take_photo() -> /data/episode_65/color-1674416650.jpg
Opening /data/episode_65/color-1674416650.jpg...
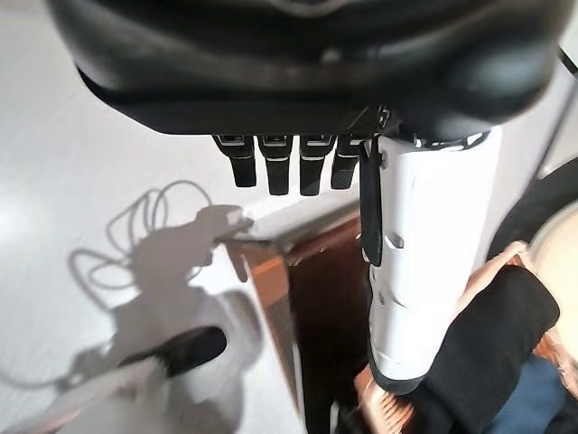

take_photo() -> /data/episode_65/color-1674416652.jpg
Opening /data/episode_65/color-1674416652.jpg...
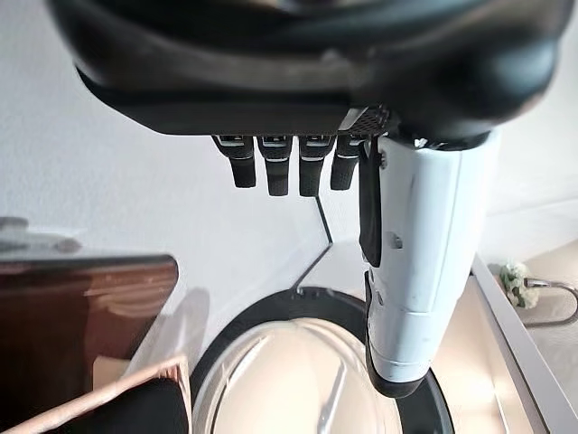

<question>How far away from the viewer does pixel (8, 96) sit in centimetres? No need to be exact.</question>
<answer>50 centimetres</answer>
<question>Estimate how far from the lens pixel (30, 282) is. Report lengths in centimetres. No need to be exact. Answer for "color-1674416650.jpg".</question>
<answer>47 centimetres</answer>
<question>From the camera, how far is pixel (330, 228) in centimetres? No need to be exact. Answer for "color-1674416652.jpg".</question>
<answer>170 centimetres</answer>
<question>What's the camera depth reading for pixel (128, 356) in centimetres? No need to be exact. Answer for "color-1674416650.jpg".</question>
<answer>52 centimetres</answer>
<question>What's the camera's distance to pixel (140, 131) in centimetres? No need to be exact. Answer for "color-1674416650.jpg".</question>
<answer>55 centimetres</answer>
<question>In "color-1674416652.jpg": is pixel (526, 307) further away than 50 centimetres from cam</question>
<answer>Yep</answer>
